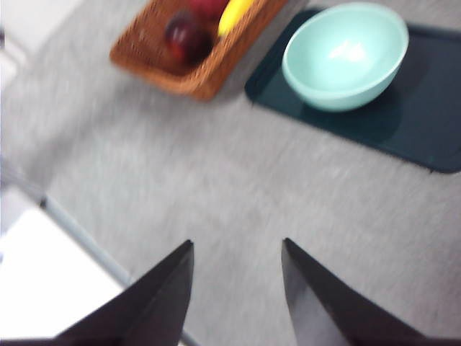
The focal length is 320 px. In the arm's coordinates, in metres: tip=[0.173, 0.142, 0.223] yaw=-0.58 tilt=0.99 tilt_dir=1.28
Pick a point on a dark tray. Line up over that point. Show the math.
Dark tray: at (412, 122)
Spot straight below the gripper: (328, 322)
Gap right in the picture: about 0.110 m
Gap up in the picture: about 0.179 m
Picture right, in the arm's axes = (cos(yaw), sin(yaw)) = (cos(-0.58), sin(-0.58)) = (0.836, -0.548)
Picture up, in the arm's axes = (-sin(yaw), cos(yaw)) = (0.548, 0.836)
Move = gap right * picture right + gap up * picture up = 0.110 * (0.836, -0.548) + 0.179 * (0.548, 0.836) = (0.190, 0.089) m
Target = tip + move = (0.173, 0.142) + (0.190, 0.089) = (0.363, 0.231) m
Distance to move = sqrt(0.190^2 + 0.089^2) = 0.210 m
Lined up before moving (within 0.02 m)? 0.210 >= 0.02, so no
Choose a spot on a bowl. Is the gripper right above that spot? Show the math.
Bowl: at (343, 57)
Spot straight below the gripper: (328, 322)
Gap right in the picture: about 0.060 m
Gap up in the picture: about 0.282 m
Picture right, in the arm's axes = (cos(yaw), sin(yaw)) = (cos(-0.58), sin(-0.58)) = (0.836, -0.548)
Picture up, in the arm's axes = (-sin(yaw), cos(yaw)) = (0.548, 0.836)
Move = gap right * picture right + gap up * picture up = 0.060 * (0.836, -0.548) + 0.282 * (0.548, 0.836) = (0.205, 0.203) m
Target = tip + move = (0.173, 0.142) + (0.205, 0.203) = (0.378, 0.345) m
Distance to move = sqrt(0.205^2 + 0.203^2) = 0.289 m
Lined up (within 0.02 m)? 0.289 >= 0.02, so no
